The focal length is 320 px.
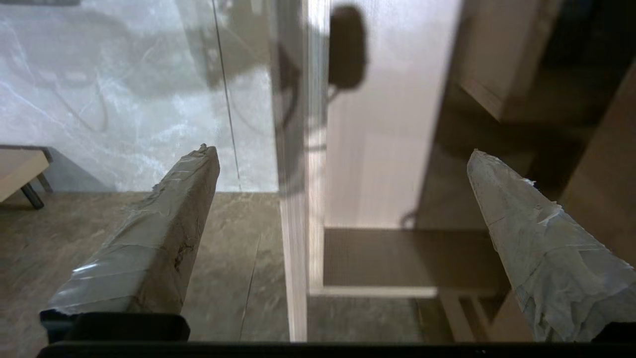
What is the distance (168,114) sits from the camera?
69.8cm

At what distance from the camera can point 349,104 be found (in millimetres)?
420

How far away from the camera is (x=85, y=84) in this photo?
65.3 centimetres

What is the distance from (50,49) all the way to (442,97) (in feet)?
2.393

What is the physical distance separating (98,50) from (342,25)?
533 mm

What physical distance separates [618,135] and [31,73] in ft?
3.014

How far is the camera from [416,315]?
1.784 feet

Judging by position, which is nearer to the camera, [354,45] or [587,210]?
[587,210]

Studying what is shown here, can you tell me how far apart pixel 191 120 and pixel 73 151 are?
293mm

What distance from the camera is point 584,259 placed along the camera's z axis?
0.071 metres

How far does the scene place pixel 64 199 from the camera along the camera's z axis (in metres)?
0.763

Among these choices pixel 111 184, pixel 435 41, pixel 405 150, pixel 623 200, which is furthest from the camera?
pixel 111 184

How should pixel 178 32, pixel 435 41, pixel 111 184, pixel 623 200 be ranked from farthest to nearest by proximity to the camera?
pixel 111 184 → pixel 178 32 → pixel 435 41 → pixel 623 200

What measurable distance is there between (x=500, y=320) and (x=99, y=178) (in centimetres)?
87.2

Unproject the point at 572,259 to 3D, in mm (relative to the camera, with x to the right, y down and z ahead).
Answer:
(58, 18, 72)

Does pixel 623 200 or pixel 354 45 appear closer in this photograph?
pixel 623 200

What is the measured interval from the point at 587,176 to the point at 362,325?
393 mm

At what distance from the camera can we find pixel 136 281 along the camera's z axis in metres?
0.069

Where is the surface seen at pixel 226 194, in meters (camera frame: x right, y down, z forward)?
(-0.240, 0.039, 0.829)

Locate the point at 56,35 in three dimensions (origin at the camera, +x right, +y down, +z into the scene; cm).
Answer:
(-50.2, -27.6, 60.4)

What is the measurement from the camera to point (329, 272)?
0.469 meters

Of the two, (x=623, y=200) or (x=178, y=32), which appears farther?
(x=178, y=32)

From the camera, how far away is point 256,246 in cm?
67.8
